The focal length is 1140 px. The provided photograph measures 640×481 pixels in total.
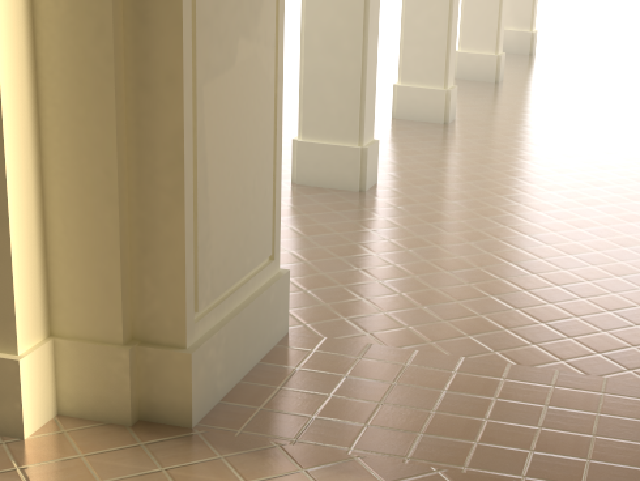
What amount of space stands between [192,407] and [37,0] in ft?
6.94

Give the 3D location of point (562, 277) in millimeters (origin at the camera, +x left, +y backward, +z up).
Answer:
(-1860, -8665, -282)

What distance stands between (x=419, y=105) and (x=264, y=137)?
8.03m

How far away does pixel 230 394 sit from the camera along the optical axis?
6459 mm

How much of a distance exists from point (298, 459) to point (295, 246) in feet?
11.9

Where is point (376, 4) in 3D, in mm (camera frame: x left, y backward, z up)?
(-538, -10770, 2174)

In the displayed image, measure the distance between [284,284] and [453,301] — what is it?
1.46m

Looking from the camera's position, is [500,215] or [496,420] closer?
[496,420]

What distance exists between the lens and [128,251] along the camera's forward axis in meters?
5.91

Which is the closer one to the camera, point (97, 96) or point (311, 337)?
point (97, 96)

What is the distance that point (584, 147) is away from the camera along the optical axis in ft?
44.3

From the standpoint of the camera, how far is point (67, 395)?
611 centimetres

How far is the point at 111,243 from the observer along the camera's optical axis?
229 inches

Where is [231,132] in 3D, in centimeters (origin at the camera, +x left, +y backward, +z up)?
(46, -623, 57)

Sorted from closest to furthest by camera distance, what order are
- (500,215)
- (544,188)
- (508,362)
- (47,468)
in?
(47,468)
(508,362)
(500,215)
(544,188)

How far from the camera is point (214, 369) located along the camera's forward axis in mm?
6245

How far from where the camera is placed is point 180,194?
575 cm

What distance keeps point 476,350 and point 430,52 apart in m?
7.78

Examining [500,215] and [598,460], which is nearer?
[598,460]

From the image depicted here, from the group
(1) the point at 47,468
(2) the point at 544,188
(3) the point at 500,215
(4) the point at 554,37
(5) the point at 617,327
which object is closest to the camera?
(1) the point at 47,468

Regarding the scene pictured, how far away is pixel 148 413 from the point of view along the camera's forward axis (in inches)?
240

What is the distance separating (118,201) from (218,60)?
89 centimetres

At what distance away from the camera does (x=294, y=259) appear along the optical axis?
29.1 ft
